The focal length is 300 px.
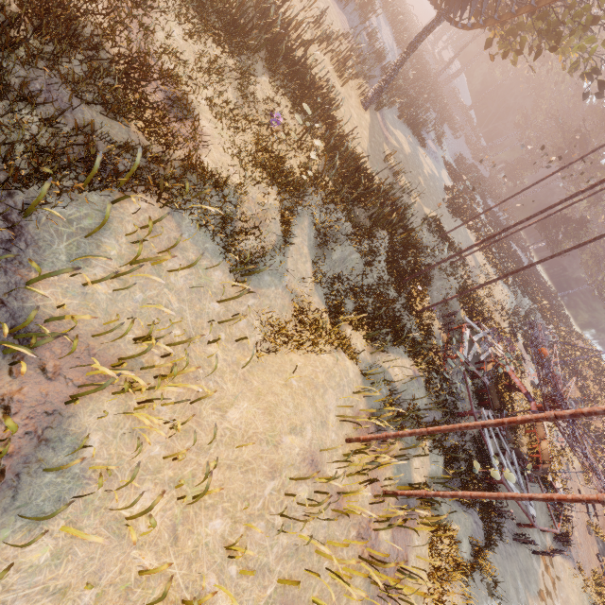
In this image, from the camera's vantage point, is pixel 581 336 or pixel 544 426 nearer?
pixel 544 426

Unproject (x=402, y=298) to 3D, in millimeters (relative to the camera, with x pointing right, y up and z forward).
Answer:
(5672, 242, 17203)

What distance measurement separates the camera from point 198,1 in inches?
409

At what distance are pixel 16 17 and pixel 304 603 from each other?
517 inches

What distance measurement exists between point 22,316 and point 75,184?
8.80 ft

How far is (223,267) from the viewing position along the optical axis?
885 centimetres

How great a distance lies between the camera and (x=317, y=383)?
9562 millimetres

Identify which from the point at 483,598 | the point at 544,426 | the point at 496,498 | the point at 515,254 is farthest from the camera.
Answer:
the point at 515,254

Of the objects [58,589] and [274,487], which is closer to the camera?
[58,589]

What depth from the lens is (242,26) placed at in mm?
12094

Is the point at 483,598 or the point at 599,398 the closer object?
the point at 483,598

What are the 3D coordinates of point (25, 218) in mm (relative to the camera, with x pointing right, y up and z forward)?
(-4606, 1394, 5039)

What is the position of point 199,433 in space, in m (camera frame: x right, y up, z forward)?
(-2.31, -2.95, 6.81)

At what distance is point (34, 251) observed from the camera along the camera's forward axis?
5.04 meters

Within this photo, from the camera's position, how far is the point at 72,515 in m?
4.71

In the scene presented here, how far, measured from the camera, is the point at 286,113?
1369 centimetres

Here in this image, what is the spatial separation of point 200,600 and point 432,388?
13289 millimetres

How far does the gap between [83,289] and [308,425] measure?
6.24 metres

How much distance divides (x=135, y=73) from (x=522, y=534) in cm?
2274

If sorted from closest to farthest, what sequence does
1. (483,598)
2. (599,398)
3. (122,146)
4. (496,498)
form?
(122,146) → (496,498) → (483,598) → (599,398)

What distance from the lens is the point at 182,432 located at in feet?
21.6

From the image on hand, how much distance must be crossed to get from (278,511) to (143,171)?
333 inches

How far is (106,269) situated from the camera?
6023mm
